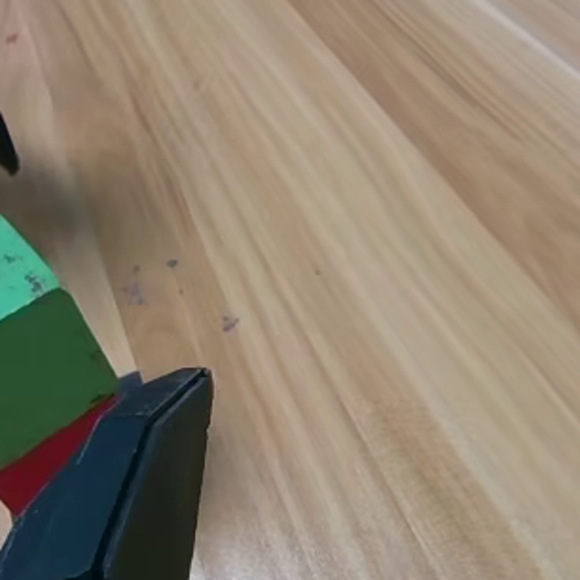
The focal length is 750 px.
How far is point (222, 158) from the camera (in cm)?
33.0
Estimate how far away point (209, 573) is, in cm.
20.5
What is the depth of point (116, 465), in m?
0.093
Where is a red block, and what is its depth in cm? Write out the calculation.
Position in the image: (18, 484)
Edge pixels: (0, 499), (92, 407)
Size in pixels = √((92 - 0)² + (499 - 407)²) = 130 px
Actual size ≈ 3.4 cm
Depth = focal length × actual size / size in pixels = 750 × 3.4 / 130 = 19.6 cm
